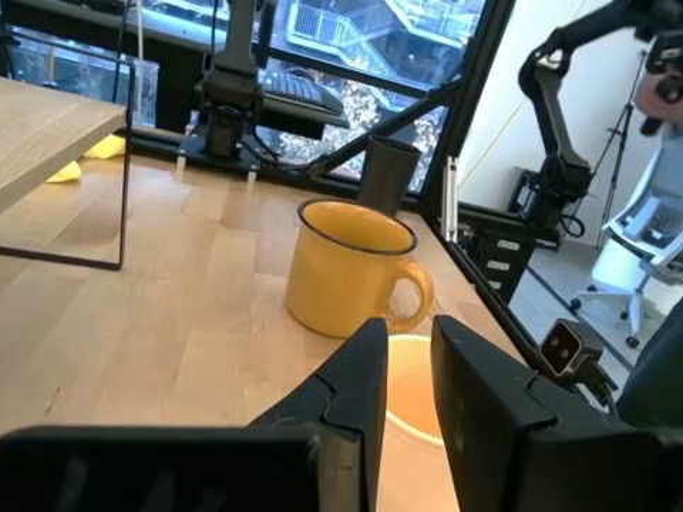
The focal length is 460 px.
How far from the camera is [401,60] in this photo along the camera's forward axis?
308.2cm

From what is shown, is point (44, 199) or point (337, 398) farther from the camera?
point (44, 199)

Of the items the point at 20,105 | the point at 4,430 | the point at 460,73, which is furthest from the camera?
the point at 460,73

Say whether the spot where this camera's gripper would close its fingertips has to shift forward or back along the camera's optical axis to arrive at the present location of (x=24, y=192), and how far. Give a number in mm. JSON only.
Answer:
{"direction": "forward", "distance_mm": 113}

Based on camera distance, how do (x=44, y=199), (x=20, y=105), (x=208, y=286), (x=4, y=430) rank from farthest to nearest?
(x=44, y=199) → (x=208, y=286) → (x=20, y=105) → (x=4, y=430)

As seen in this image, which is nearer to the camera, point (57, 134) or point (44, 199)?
point (57, 134)

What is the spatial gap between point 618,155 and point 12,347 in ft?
11.273

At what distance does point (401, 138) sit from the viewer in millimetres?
781

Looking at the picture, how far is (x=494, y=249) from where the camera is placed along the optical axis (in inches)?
32.60

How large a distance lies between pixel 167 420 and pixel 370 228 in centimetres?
25.0

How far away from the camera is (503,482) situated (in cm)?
6.2

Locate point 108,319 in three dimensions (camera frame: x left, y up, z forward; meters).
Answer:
(0.185, -0.050, 0.375)

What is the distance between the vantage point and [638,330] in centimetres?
238.8

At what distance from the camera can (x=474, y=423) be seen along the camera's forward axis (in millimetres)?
72

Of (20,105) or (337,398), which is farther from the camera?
(20,105)

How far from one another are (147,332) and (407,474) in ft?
0.742

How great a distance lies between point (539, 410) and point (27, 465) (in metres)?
0.057

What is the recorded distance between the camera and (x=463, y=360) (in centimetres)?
7.8

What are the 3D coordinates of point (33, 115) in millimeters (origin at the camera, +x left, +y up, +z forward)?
(192, 88, 297)

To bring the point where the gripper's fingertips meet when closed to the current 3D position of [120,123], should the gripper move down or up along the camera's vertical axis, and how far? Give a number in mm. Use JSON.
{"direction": "up", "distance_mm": 120}

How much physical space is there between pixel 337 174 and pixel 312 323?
1.438ft

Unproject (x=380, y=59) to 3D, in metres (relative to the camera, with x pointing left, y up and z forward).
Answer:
(-0.263, 1.314, 3.064)

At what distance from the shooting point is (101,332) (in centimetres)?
36.0

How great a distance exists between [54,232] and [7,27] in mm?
765

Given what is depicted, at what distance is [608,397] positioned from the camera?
40.3 cm

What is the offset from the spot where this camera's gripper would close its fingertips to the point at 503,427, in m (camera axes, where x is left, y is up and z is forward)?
(-0.006, -0.003, -0.048)

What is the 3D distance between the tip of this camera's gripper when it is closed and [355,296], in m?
0.298
